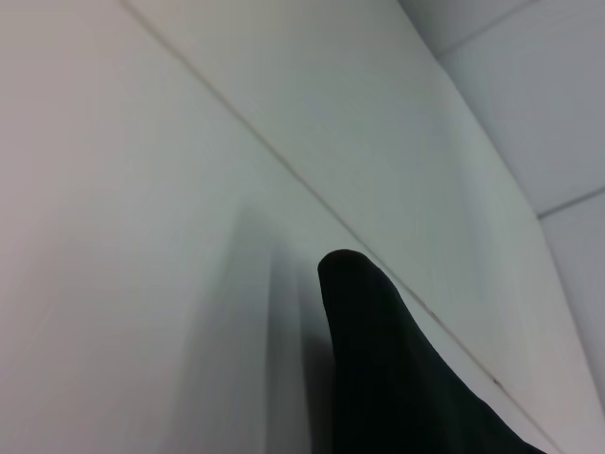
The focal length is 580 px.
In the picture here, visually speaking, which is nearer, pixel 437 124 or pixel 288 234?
pixel 288 234

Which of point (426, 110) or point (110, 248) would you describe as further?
point (426, 110)

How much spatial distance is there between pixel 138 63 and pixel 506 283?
518 mm

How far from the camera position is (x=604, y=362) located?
0.892 m

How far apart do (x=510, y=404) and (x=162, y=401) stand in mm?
386

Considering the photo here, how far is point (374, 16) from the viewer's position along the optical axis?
66.7 centimetres

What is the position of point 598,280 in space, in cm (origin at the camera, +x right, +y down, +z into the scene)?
(48.1, 8.7, 96.0)

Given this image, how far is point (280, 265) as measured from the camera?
271mm

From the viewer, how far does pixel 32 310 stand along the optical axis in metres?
0.157

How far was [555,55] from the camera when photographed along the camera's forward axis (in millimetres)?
914

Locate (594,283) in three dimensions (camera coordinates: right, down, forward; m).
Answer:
(0.475, 0.092, 0.963)

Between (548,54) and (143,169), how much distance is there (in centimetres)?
85.6

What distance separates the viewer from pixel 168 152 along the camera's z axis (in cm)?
23.8

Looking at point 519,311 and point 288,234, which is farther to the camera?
point 519,311

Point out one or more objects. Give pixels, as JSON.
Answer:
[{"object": "black cloth", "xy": [379, 353]}]

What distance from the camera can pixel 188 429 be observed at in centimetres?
18.3

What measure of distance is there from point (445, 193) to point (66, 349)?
0.494 meters

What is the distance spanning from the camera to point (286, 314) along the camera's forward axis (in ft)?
0.847
